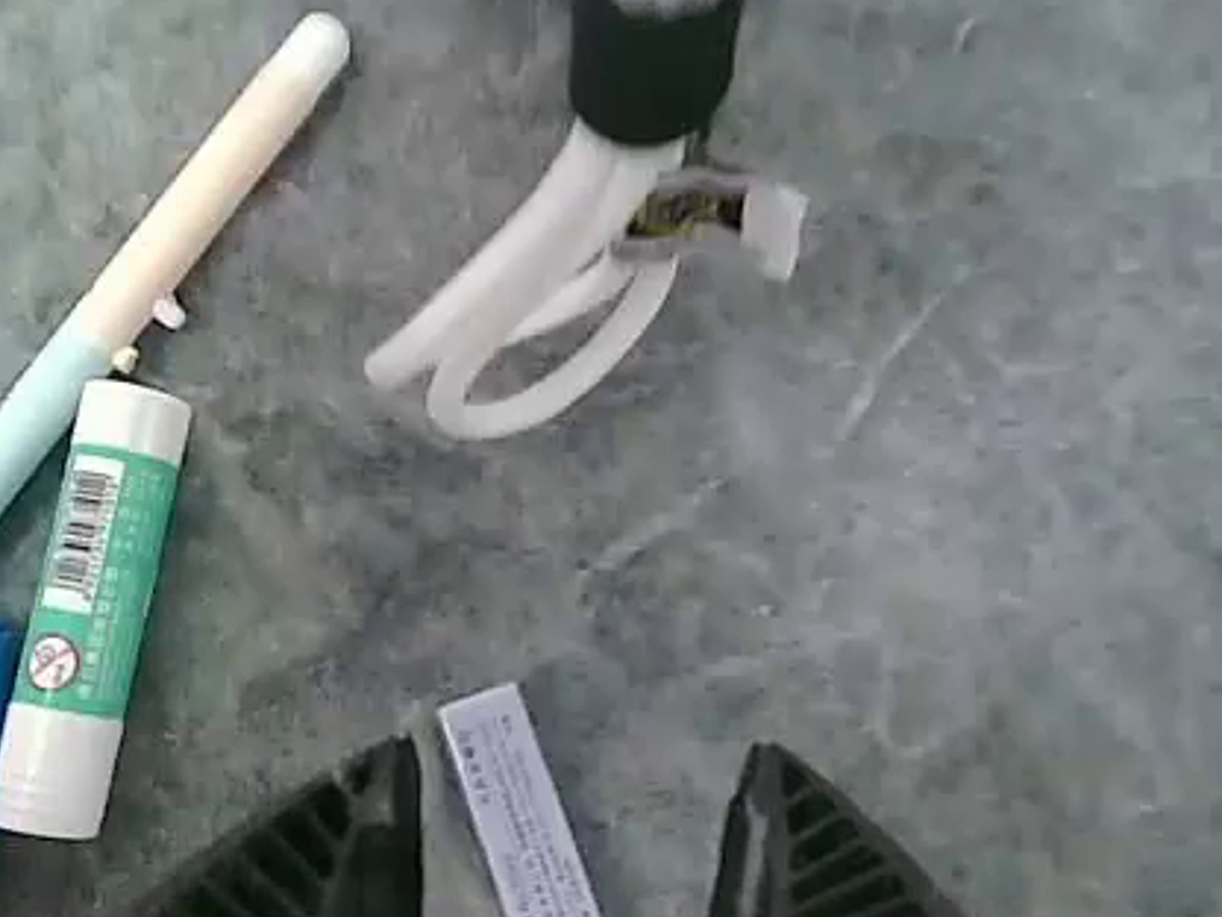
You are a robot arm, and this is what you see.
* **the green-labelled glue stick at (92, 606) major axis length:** 8.5 cm.
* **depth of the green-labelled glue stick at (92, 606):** 24.3 cm.
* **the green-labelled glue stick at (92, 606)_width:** 2.0 cm.
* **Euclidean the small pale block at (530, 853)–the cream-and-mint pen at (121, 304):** 13.5 cm.
